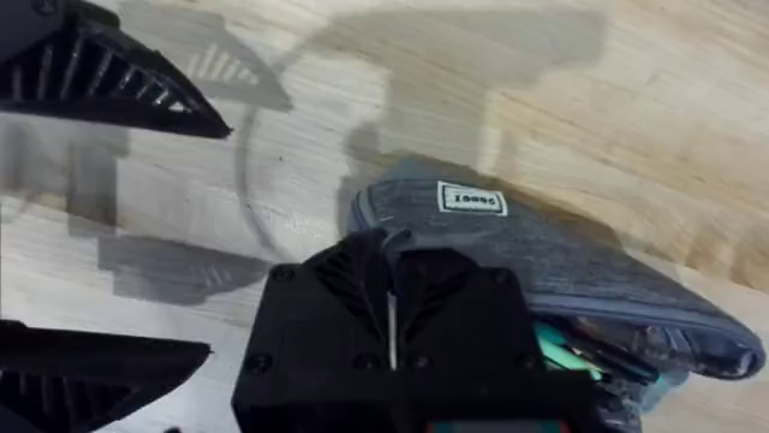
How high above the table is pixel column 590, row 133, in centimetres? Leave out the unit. 0.0
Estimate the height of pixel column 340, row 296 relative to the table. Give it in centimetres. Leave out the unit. 15.9
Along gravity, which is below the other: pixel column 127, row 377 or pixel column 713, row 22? pixel column 713, row 22
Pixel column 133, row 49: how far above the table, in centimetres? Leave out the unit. 10.9
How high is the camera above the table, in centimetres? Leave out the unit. 27.1
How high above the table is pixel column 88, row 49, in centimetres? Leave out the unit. 11.3
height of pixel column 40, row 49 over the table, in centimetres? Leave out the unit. 12.0
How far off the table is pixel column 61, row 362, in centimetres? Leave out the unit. 11.5
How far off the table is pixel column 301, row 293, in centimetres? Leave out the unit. 16.0
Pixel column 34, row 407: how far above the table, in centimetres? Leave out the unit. 12.4
